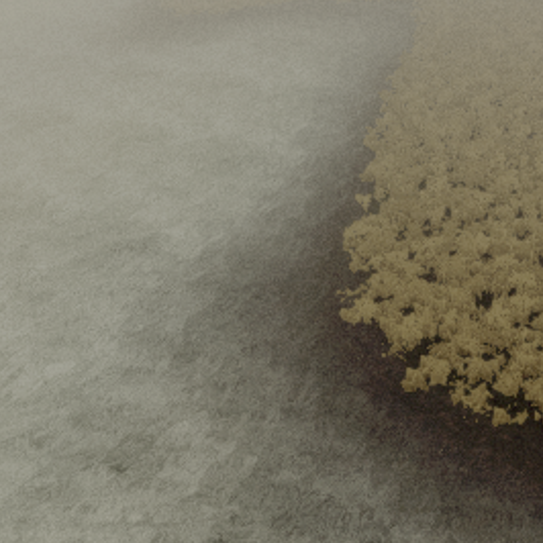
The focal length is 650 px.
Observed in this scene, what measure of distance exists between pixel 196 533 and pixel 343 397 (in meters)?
3.41

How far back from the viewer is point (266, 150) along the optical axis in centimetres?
2297

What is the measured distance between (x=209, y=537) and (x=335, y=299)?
5.67m

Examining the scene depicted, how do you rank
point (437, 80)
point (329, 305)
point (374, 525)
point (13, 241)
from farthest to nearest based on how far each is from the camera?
1. point (437, 80)
2. point (13, 241)
3. point (329, 305)
4. point (374, 525)

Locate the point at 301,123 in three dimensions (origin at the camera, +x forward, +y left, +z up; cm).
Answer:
(2405, -109, 553)

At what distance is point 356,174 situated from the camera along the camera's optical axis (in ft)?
66.7

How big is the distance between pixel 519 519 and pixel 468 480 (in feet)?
3.41

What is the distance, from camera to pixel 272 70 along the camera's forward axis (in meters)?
28.8

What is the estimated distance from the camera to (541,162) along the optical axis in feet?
61.3

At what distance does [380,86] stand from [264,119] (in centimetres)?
485

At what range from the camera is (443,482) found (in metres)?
12.0

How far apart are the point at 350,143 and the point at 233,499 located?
41.2 feet

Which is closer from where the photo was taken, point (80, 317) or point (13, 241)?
point (80, 317)

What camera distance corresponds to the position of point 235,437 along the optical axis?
14.0 metres

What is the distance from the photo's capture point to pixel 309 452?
13.3m

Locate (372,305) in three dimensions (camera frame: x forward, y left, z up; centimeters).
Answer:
(1481, -228, -68)

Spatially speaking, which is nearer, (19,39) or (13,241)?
(13,241)

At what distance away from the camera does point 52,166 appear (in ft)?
82.8

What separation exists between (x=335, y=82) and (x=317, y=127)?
4.03 meters

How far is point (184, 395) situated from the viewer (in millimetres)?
15145

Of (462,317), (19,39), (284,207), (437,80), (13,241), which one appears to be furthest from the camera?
(19,39)

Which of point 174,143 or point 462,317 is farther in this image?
point 174,143

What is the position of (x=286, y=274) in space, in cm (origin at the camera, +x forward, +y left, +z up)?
(1731, -47, 3)
